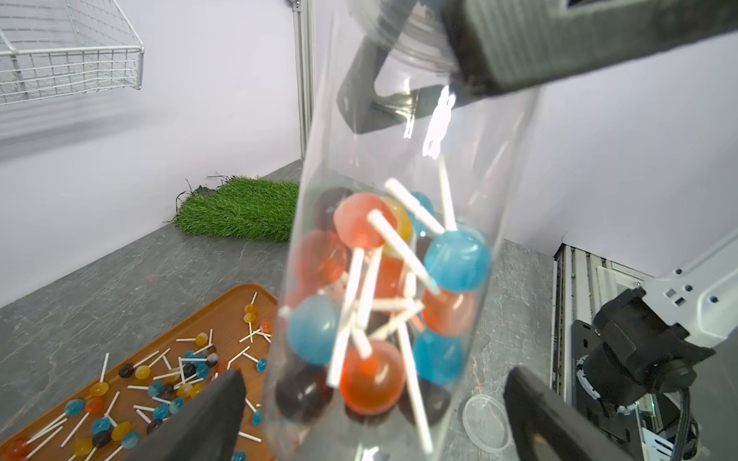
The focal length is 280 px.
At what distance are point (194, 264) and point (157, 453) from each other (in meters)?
0.492

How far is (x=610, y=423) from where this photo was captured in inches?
13.44

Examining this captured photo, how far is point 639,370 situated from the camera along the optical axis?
29.5cm

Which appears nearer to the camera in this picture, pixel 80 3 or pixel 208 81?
pixel 80 3

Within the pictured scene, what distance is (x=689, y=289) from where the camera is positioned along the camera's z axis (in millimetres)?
266

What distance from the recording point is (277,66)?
0.686 meters

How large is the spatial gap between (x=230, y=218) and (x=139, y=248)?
164mm

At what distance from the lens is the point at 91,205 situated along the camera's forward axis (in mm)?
463

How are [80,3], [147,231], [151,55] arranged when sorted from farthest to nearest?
[147,231] > [151,55] > [80,3]

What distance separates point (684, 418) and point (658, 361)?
0.302 feet

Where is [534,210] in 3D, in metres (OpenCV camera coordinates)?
(0.374, -0.042, 0.629)

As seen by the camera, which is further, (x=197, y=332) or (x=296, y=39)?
(x=296, y=39)

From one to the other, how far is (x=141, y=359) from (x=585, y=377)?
57.5 cm

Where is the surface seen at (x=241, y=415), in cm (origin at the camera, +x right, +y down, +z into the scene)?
(-4.4, 6.0, 9.7)

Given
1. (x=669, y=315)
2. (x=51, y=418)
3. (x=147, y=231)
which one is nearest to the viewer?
(x=669, y=315)

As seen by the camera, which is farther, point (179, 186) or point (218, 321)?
point (179, 186)

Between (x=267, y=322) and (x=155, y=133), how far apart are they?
39.8 centimetres

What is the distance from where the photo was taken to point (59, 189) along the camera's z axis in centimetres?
42.6

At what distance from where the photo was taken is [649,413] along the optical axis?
36.1 centimetres

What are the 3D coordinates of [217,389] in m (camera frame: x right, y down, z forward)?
(-0.044, 0.044, 0.082)

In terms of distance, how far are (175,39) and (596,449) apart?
677 millimetres

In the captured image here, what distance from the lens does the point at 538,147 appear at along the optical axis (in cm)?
56.6

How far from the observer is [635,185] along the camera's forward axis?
532mm
